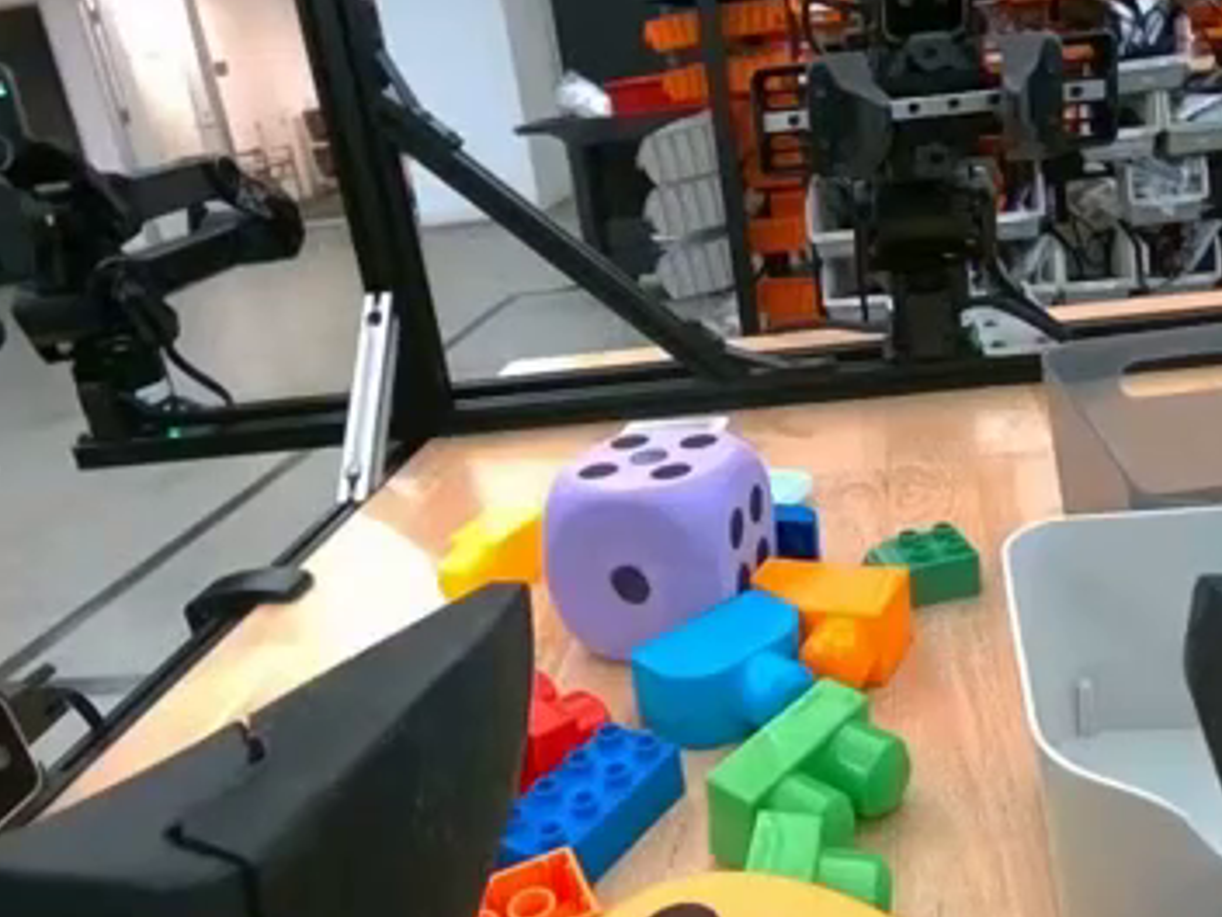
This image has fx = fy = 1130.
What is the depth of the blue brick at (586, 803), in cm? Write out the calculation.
Actual span ≈ 3.4 cm
Opposite edges: (556, 773), (629, 847)
Span in pixels = sqrt((629 - 556)^2 + (847 - 773)^2) = 104 px
Depth = focal length * actual span / span in pixels = 1130 * 3.4 / 104 = 36.9 cm
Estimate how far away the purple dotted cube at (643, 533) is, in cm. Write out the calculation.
Actual span ≈ 10.3 cm
Opposite edges: (549, 586), (764, 466)
Span in pixels = sqrt((764 - 549)^2 + (586 - 466)^2) = 246 px
Depth = focal length * actual span / span in pixels = 1130 * 10.3 / 246 = 47.3 cm
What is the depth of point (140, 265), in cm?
83.9
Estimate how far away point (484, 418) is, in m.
0.804
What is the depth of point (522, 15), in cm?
464.7
